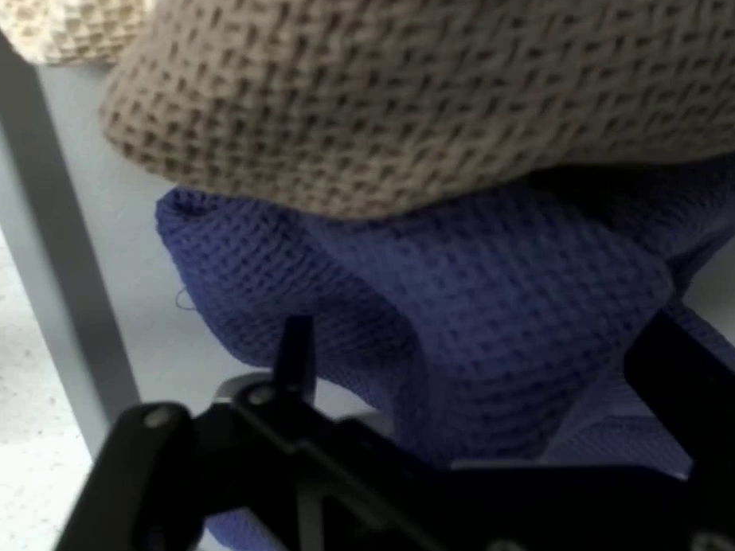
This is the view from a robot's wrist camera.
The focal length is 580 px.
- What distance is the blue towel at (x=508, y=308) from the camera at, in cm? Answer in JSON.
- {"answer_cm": 11.3}
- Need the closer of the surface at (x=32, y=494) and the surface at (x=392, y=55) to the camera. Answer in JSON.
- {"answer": "surface at (x=392, y=55)"}
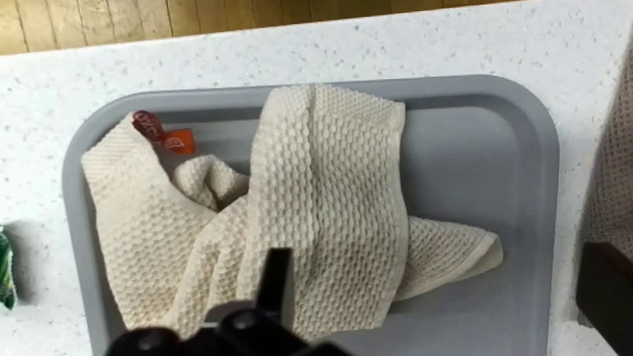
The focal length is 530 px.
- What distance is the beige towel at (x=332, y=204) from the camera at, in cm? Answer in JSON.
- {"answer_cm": 29.0}
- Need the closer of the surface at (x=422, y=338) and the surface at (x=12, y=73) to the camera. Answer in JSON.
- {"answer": "surface at (x=12, y=73)"}
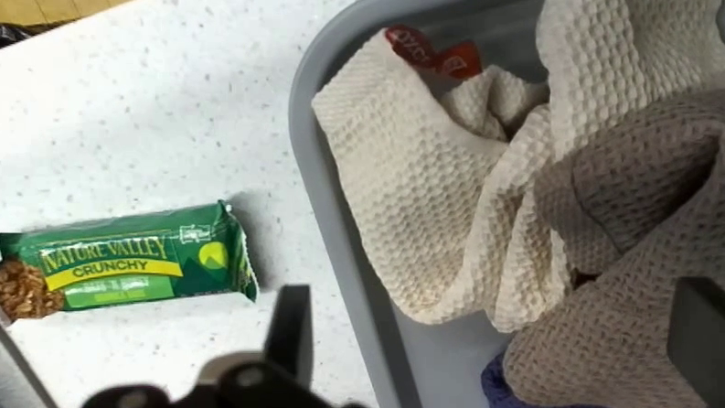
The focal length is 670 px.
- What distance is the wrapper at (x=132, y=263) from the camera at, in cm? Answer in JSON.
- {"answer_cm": 31.9}
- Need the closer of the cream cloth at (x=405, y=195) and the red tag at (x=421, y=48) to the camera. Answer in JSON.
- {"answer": "red tag"}
